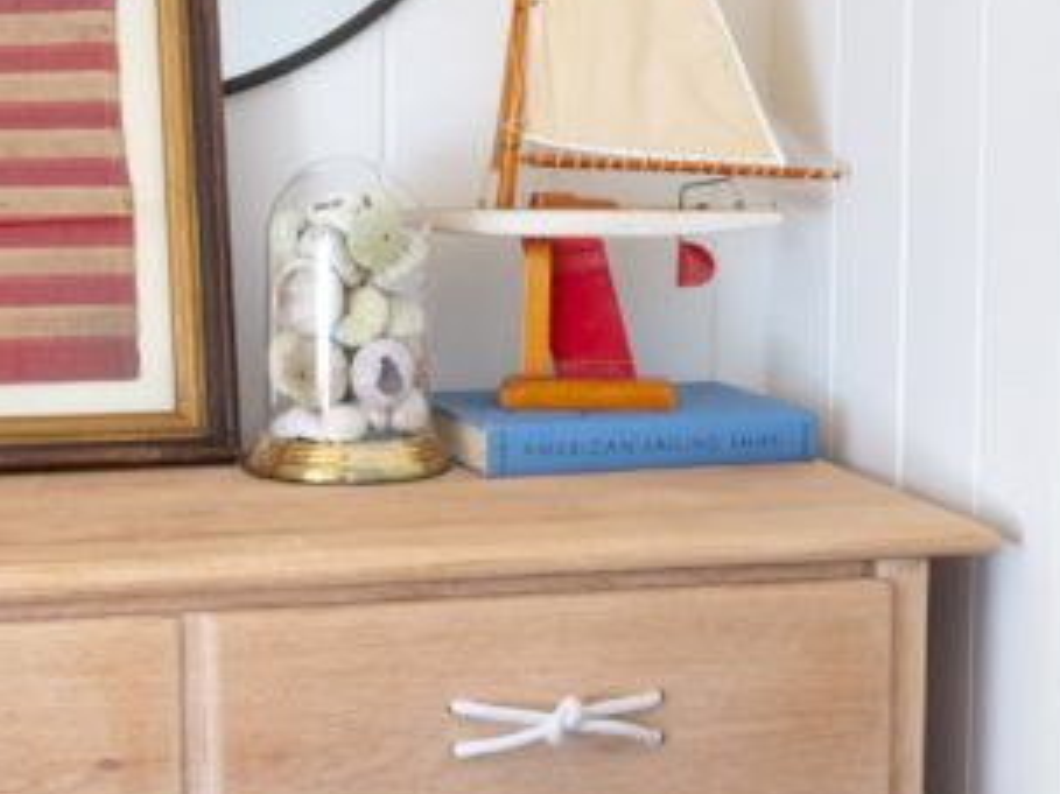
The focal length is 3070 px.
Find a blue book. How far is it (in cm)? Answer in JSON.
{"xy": [624, 435], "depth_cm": 203.8}
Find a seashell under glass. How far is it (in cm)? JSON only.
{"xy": [348, 334], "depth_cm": 202.0}
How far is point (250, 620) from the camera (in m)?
1.775
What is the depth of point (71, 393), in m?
2.061
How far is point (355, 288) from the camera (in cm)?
202.8
